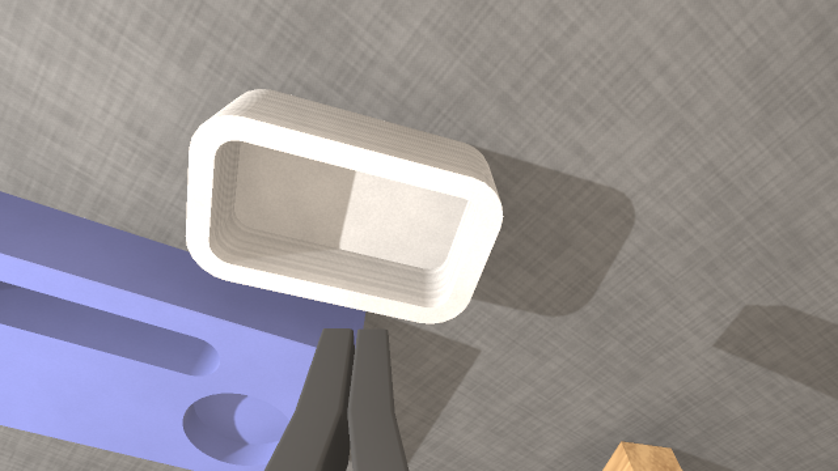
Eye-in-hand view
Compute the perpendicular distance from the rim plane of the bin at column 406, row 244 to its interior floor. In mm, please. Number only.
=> 22
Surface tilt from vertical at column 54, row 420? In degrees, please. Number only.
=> 90
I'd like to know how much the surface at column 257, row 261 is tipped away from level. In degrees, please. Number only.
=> 90
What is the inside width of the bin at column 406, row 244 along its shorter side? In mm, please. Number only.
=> 40
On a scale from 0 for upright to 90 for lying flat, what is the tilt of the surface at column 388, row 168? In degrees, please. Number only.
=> 90
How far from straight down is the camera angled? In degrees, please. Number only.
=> 30
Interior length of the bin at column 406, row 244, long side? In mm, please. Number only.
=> 75
